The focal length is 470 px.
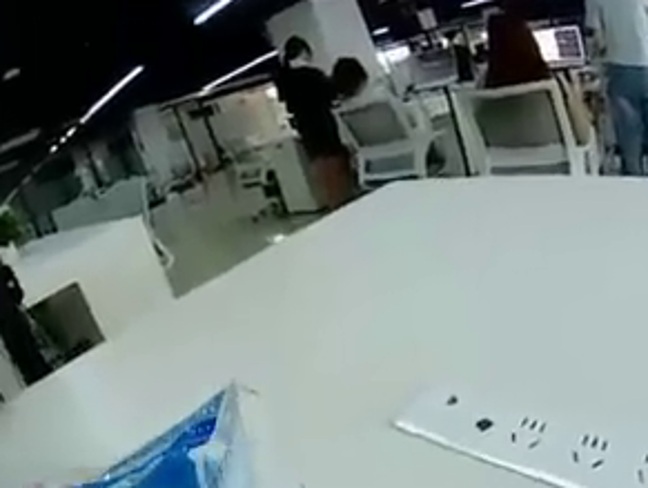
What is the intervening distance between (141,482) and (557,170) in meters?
2.033

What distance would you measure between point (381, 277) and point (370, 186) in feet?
8.206

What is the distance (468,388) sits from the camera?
0.305 meters

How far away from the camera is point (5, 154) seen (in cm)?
419.8

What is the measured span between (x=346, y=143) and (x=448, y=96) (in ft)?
3.265

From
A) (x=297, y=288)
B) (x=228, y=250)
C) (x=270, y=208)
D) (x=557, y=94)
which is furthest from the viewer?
(x=270, y=208)

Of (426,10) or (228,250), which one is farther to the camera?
(228,250)

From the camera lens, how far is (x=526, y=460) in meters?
0.228

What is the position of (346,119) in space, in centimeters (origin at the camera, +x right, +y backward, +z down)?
(15.6, -282.0, -76.2)

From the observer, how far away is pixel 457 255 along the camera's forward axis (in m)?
0.538

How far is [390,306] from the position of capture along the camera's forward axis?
18.12 inches

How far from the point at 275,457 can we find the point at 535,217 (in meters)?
0.469

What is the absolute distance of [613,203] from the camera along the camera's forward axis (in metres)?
0.556

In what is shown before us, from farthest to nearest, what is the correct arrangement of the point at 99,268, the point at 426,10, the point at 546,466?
the point at 426,10, the point at 99,268, the point at 546,466

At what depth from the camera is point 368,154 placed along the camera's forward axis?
9.569 ft

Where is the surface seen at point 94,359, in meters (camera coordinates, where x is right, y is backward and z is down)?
(-0.293, -0.540, 0.145)

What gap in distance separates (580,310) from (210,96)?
5283 mm

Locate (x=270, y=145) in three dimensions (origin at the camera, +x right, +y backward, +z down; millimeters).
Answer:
(-472, -4355, -926)

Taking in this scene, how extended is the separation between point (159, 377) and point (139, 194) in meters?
2.538

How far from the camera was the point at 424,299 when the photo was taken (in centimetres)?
45.4

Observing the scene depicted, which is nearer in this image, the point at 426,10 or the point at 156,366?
the point at 156,366

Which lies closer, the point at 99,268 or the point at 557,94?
the point at 557,94

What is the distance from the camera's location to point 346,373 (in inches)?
14.48
